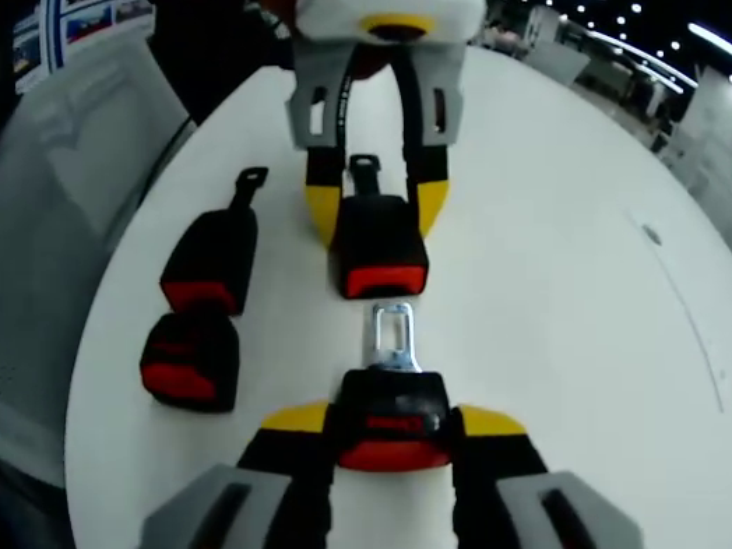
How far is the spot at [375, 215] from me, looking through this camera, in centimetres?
18.1

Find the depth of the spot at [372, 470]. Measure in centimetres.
10.0

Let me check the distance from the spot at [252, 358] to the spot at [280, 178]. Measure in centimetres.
16.7

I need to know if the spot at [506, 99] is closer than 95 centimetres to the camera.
Yes

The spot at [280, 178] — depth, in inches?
9.8

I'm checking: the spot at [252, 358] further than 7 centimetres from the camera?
Yes

